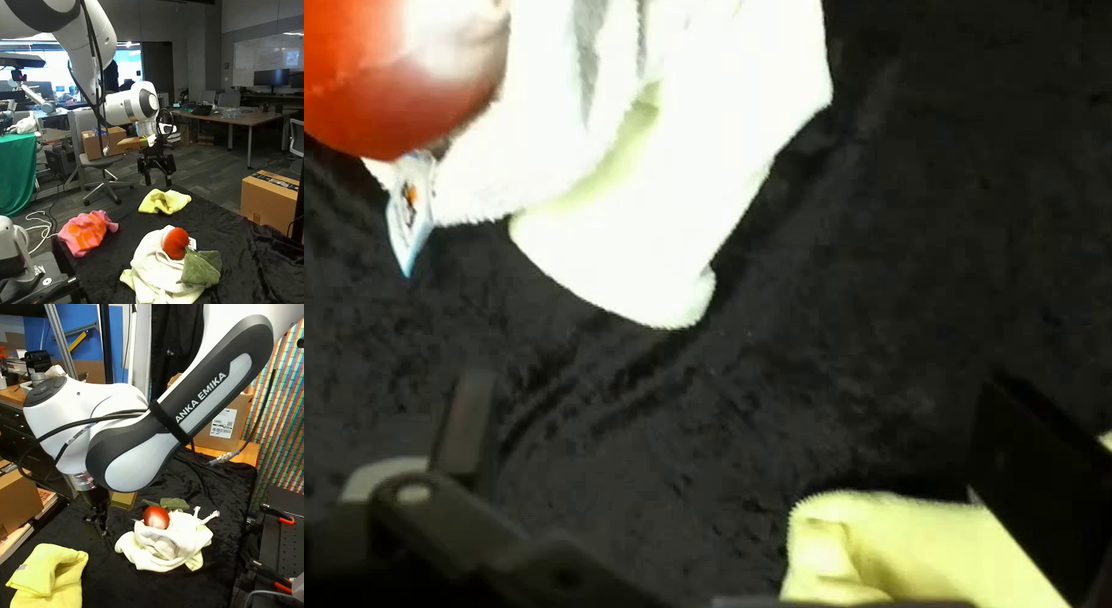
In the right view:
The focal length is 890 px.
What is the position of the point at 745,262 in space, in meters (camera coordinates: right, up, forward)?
(0.013, 0.016, 0.339)

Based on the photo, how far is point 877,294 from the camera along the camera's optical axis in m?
0.337

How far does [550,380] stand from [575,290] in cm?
5.0

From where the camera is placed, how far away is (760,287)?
34.1 cm

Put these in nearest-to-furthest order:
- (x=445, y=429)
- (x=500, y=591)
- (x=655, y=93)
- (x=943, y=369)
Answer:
(x=500, y=591), (x=445, y=429), (x=655, y=93), (x=943, y=369)

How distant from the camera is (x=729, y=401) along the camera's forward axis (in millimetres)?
350

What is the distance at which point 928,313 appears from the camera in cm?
33.6

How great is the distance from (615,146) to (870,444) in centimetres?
14.6

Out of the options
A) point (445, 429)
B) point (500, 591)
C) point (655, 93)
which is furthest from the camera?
point (655, 93)

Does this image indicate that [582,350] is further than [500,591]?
Yes

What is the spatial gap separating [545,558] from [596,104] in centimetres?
20.6

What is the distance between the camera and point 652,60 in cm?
30.4

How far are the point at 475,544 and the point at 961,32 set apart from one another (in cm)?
27.3

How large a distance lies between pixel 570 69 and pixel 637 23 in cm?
4.4

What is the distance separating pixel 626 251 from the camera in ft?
1.047

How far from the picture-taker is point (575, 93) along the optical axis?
266 millimetres

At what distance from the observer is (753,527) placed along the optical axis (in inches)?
14.15

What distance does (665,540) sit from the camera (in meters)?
0.365

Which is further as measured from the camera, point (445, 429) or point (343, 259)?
point (343, 259)

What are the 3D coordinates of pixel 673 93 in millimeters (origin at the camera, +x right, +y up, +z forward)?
(-12, 74, 312)

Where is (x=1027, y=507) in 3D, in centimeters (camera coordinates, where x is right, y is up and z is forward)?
(5.0, -3.2, 15.1)

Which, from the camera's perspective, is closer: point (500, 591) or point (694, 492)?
point (500, 591)
